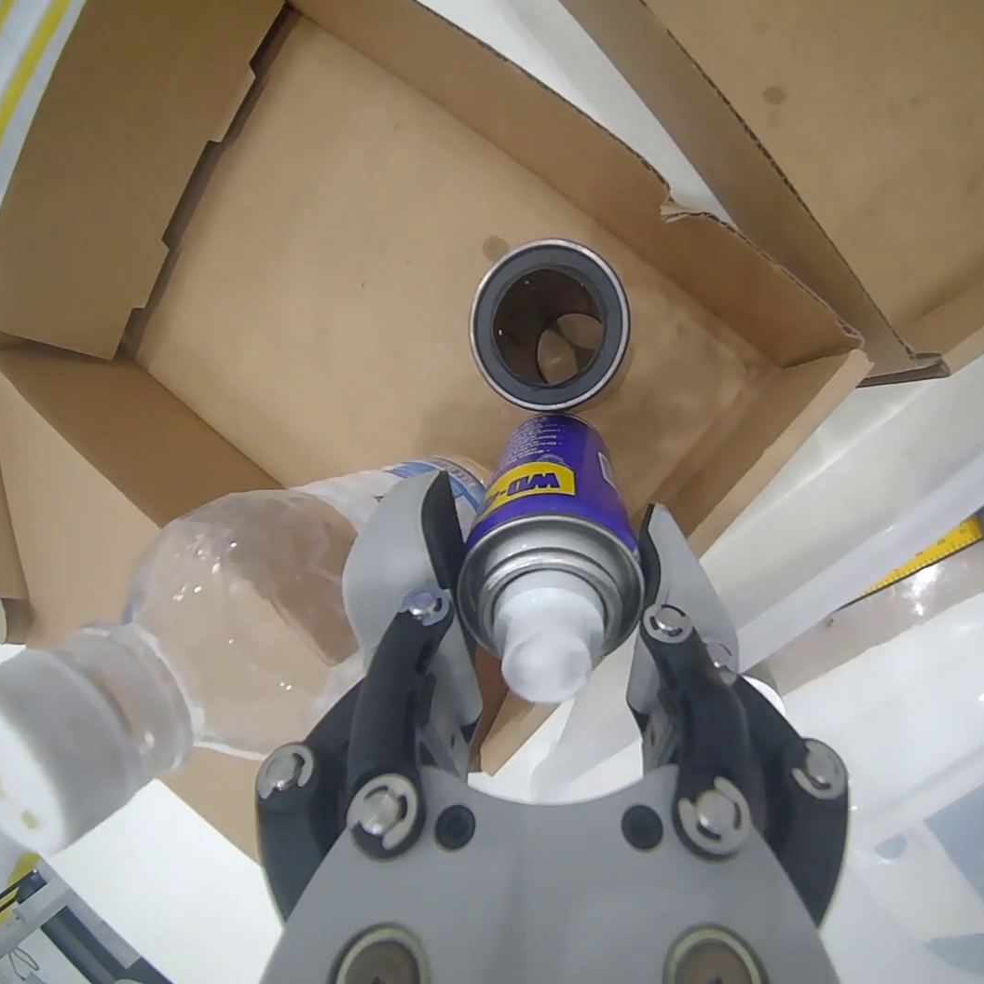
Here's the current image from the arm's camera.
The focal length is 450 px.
<question>Please work out how wide the sleeve is.</question>
<answer>0.051 m.</answer>
<question>Let me know the depth of the sleeve.</question>
<answer>0.133 m.</answer>
